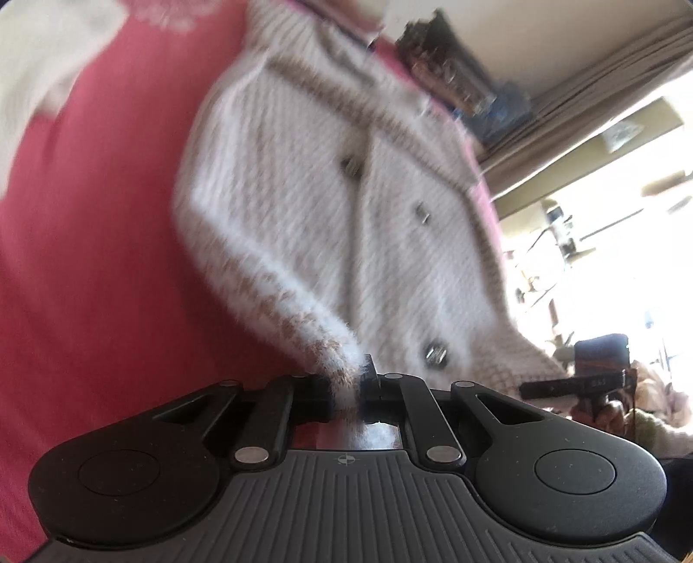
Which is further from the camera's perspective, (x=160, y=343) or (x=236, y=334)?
(x=236, y=334)

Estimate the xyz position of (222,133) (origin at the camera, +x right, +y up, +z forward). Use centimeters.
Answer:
(-8.4, 10.1, 18.9)

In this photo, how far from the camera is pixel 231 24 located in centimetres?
26.6

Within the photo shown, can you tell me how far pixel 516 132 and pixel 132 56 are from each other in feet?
5.93

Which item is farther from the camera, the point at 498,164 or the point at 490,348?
the point at 498,164

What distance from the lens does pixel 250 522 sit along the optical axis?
0.04m

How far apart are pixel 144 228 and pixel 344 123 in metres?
0.25

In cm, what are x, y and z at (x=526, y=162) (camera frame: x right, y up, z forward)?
(96.0, 65.7, 146.0)

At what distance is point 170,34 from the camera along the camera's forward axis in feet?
0.66

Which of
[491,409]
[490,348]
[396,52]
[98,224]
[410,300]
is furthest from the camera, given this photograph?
[396,52]

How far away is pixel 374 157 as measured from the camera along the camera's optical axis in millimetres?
325

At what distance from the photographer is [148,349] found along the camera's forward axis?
5.42 inches

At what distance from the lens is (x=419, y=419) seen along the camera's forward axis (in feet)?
0.24

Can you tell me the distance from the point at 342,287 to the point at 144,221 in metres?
0.14

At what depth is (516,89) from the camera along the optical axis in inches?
50.75

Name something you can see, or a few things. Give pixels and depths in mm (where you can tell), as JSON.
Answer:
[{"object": "bright window", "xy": [615, 260]}, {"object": "pink blanket", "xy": [87, 260], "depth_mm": 126}]

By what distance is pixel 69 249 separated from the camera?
0.12 metres

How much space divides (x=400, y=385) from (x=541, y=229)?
87.17 inches
